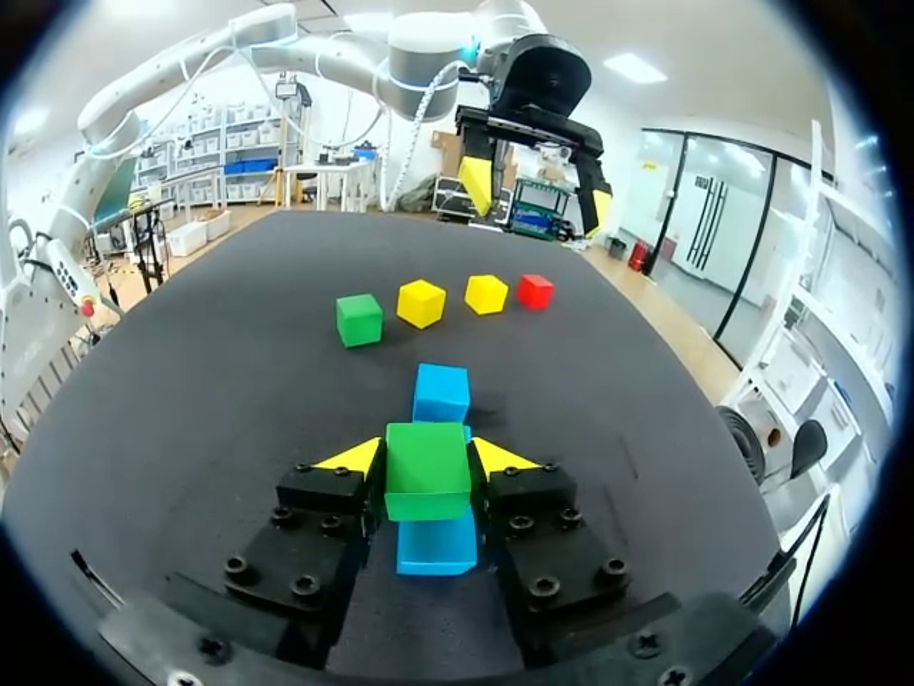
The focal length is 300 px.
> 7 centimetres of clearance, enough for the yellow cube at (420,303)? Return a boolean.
true
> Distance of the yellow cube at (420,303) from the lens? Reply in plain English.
Its depth is about 25.9 centimetres.
